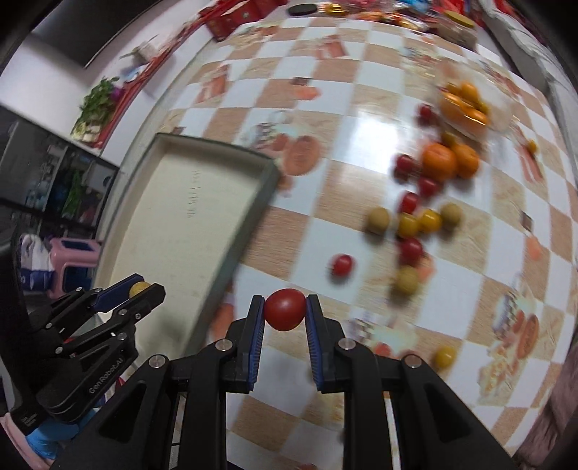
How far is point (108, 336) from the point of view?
0.344 ft

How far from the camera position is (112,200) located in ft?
3.853

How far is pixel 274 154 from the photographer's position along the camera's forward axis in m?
0.236

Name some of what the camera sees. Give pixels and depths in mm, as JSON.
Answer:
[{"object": "red tomato", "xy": [284, 308], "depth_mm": 108}, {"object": "tray", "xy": [188, 216], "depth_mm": 248}]

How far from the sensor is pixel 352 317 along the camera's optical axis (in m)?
0.185

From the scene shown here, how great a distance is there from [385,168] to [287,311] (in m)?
0.176

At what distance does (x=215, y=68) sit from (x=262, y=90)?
0.494ft

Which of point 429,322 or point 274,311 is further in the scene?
point 429,322

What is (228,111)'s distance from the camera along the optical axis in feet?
0.896

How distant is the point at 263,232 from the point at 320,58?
0.290 metres

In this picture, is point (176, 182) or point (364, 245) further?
point (176, 182)

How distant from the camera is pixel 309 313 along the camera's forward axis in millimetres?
99

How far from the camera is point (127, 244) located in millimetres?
276

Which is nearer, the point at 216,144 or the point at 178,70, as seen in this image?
the point at 216,144

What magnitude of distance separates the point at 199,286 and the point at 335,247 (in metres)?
0.149

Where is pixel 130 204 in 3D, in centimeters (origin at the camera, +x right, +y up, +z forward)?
(-22.9, 6.4, 27.2)

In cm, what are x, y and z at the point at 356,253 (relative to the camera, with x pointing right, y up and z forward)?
(6.6, -0.6, 19.4)

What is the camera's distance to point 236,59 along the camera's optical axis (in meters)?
0.298
